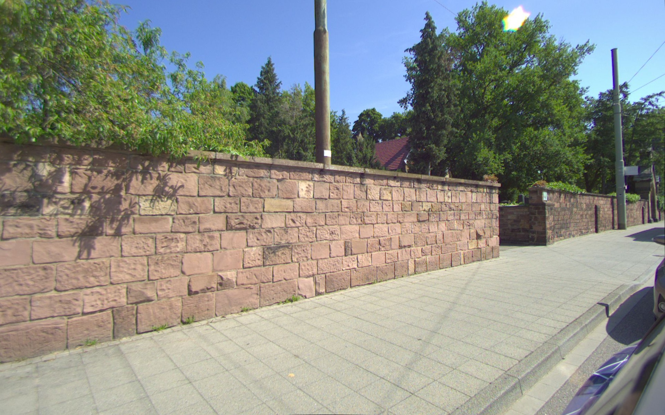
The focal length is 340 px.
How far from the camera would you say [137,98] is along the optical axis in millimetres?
3913

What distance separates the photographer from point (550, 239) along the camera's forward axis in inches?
495

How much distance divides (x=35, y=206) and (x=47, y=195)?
0.43 feet

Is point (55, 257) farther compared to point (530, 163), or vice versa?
point (530, 163)

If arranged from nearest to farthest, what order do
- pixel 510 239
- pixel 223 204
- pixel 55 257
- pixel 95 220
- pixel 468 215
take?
pixel 55 257 → pixel 95 220 → pixel 223 204 → pixel 468 215 → pixel 510 239

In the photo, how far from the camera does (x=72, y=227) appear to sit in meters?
3.27

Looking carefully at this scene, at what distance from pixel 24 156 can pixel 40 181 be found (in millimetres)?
238

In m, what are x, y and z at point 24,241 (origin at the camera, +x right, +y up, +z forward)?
(-2.69, -0.32, 3.05)

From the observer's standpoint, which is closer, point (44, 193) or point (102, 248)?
point (44, 193)

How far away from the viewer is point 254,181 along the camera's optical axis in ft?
14.9

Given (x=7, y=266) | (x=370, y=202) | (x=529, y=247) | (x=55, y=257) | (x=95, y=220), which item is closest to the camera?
(x=7, y=266)

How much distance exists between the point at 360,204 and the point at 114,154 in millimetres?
3586

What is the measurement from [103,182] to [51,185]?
401 millimetres

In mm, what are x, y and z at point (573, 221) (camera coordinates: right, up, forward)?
(10606, -740, 14863)

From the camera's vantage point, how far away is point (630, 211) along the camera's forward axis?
22.3m

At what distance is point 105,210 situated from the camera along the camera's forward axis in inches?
135

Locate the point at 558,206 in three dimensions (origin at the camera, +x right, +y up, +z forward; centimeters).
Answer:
(920, -11, 1370)

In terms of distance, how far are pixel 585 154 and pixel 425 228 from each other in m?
27.7

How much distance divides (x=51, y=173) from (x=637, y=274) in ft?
32.9

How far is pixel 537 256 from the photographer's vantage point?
30.9 ft

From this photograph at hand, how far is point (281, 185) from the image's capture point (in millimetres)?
4806

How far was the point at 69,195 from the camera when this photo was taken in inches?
128

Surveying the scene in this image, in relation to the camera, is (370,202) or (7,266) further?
(370,202)
